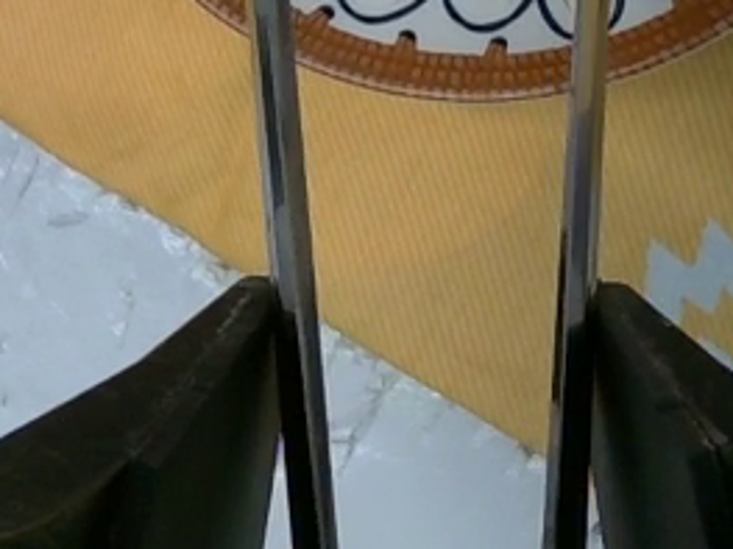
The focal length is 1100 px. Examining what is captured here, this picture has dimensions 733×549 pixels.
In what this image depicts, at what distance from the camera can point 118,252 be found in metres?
0.331

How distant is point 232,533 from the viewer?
0.392 feet

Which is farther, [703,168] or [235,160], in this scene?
[235,160]

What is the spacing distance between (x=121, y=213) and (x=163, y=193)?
1.7 centimetres

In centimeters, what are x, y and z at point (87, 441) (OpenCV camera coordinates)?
(-2.2, 1.3, 9.2)

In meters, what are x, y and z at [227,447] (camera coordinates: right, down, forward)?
(-0.014, 0.017, 0.115)

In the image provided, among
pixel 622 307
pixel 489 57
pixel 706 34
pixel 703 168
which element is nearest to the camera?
pixel 622 307

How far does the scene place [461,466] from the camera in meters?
0.319

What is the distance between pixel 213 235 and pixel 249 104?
0.042m

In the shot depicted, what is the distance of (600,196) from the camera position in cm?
27.4

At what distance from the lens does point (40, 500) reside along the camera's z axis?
0.079 meters

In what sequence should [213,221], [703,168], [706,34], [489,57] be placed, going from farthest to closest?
[213,221]
[703,168]
[489,57]
[706,34]

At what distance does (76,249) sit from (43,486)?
262 mm

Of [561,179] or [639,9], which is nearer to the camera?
[639,9]

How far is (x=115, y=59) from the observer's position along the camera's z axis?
304 millimetres

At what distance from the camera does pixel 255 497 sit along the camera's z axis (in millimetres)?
132

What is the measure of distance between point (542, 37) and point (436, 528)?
0.514 ft

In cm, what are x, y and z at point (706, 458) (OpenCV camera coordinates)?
(2.6, 1.4, 8.4)

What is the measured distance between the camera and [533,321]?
293mm

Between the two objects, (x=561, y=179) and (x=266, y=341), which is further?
(x=561, y=179)

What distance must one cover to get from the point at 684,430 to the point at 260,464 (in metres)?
0.058

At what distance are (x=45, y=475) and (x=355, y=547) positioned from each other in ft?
0.874

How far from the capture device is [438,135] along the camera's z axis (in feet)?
0.928
